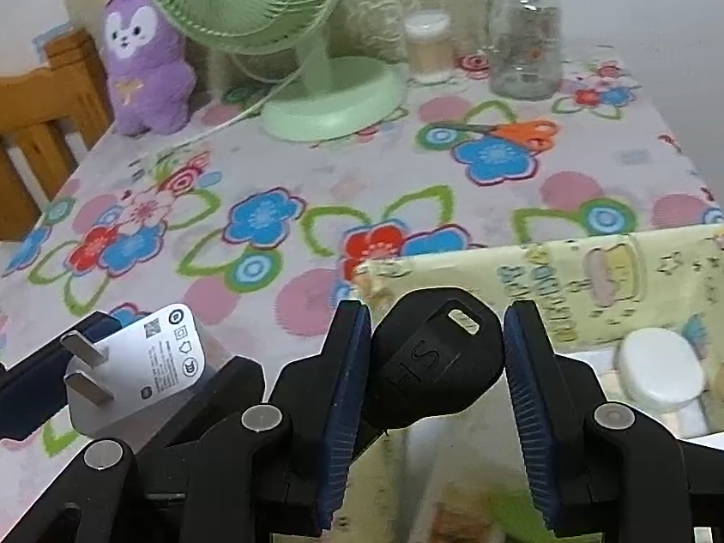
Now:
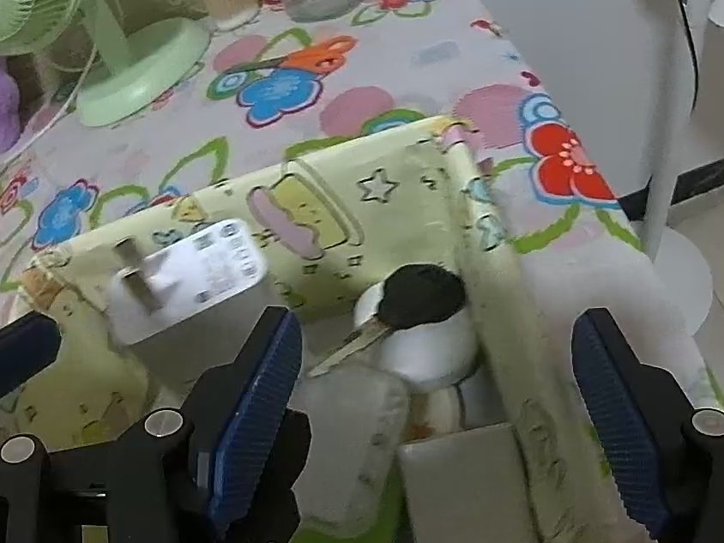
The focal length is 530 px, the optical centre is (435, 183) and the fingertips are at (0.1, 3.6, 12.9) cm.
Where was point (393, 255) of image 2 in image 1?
[654, 312]
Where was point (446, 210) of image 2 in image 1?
[701, 287]
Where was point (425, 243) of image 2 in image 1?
[673, 307]
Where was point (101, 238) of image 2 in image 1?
[453, 261]
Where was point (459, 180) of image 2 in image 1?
out of view
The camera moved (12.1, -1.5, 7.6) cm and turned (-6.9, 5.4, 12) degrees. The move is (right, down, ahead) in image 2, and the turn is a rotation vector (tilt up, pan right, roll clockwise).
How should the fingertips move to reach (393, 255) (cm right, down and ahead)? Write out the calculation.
In image 1: (654, 312)
Lens distortion: too large to triangulate
Depth ≈ 21.0 cm
Right of the camera = (x − centre x) × depth ÷ focal length = (393 − 435) × 21.0 ÷ 530 = -1.7 cm
Down from the camera = (y − centre y) × depth ÷ focal length = (255 − 183) × 21.0 ÷ 530 = 2.9 cm
Offset = (right, down, depth) − fingertips = (-1.7, 2.9, 21.0) − (0.1, 3.6, 12.9) = (-1.8, -0.7, 8.1) cm
Between the fingers? no
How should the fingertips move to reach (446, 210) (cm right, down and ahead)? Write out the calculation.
In image 1: (701, 287)
Lens distortion: too large to triangulate
Depth ≈ 20.0 cm
Right of the camera = (x − centre x) × depth ÷ focal length = (446 − 435) × 20.0 ÷ 530 = 0.4 cm
Down from the camera = (y − centre y) × depth ÷ focal length = (210 − 183) × 20.0 ÷ 530 = 1.0 cm
Offset = (right, down, depth) − fingertips = (0.4, 1.0, 20.0) − (0.1, 3.6, 12.9) = (0.3, -2.6, 7.1) cm
Between the fingers? no
